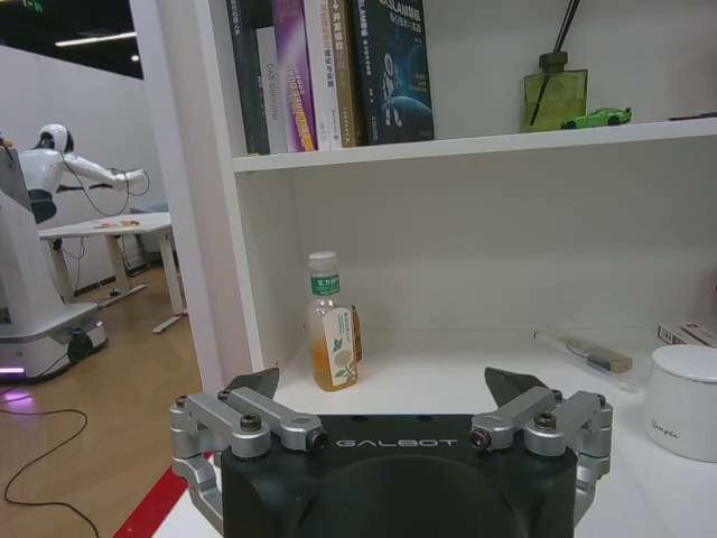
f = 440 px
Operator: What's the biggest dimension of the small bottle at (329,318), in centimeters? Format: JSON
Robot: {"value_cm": 19.8}
